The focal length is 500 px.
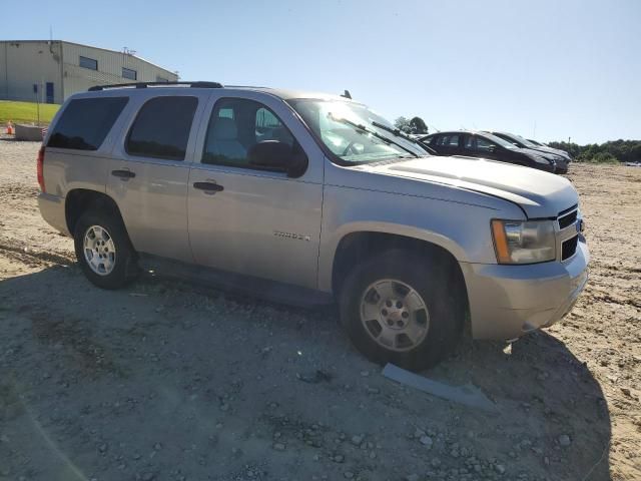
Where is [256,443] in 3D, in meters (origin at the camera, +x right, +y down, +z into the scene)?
(-0.36, 1.14, 2.85)

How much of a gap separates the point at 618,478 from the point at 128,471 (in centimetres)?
258

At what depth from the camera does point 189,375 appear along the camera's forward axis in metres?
3.53

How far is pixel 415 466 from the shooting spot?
2.72m

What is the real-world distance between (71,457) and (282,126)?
2.61 m

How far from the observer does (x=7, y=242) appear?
6445 millimetres

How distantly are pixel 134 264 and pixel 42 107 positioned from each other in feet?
151

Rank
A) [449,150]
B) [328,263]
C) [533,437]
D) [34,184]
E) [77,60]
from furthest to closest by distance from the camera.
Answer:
[77,60] > [449,150] > [34,184] > [328,263] > [533,437]

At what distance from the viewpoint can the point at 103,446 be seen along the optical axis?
278cm

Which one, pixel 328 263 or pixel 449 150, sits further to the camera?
pixel 449 150

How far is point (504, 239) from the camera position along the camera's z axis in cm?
308

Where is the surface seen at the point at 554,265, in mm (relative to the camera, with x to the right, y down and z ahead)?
(1490, 156, 3215)

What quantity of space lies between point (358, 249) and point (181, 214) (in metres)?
1.63

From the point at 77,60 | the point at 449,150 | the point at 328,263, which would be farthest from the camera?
the point at 77,60

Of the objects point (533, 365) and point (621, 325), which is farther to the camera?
point (621, 325)

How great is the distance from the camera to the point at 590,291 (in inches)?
213

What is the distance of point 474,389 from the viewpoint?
3.43 metres

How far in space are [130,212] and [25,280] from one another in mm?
1536

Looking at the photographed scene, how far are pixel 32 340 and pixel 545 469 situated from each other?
3.69 meters

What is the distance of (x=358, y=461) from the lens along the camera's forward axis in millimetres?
2738

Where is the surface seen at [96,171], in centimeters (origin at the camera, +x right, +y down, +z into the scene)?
(-215, -66, 485)

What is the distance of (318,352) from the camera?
3.89 metres

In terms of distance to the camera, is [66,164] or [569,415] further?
[66,164]
